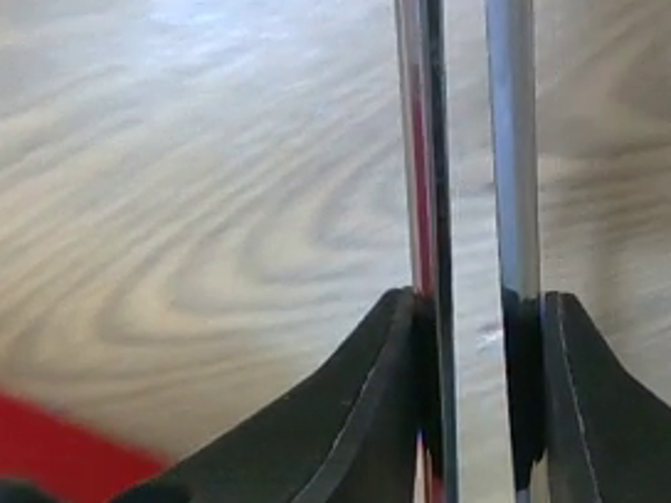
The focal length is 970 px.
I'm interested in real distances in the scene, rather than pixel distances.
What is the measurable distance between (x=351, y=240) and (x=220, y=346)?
4.2cm

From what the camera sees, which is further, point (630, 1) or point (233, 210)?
point (233, 210)

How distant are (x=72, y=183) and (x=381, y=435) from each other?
0.135 m

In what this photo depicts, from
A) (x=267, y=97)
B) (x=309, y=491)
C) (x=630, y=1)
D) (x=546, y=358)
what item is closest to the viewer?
(x=309, y=491)

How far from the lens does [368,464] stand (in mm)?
94

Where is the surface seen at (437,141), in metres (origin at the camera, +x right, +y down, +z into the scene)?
(0.019, -0.020, 0.178)

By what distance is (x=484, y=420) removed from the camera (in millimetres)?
205

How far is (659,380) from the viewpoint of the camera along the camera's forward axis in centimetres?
18.7

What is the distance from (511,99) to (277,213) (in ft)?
0.182

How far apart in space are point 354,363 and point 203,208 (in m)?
0.101

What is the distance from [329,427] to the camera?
0.313 feet

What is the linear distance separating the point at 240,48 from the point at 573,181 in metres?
0.069

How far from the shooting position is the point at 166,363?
0.749ft

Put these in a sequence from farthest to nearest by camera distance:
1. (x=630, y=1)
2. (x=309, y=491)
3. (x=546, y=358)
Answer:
(x=630, y=1)
(x=546, y=358)
(x=309, y=491)

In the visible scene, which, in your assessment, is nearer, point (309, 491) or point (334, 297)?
point (309, 491)

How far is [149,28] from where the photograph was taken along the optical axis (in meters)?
0.196

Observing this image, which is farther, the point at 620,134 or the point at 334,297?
the point at 334,297

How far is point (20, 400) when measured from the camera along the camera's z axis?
0.811 ft

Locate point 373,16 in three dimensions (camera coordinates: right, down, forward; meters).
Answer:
(0.007, -0.043, 0.179)

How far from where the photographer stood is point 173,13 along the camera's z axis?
193 millimetres

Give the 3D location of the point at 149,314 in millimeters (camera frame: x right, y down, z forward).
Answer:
(-40, 13, 224)

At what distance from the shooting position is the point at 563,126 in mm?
173

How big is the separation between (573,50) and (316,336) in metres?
0.083
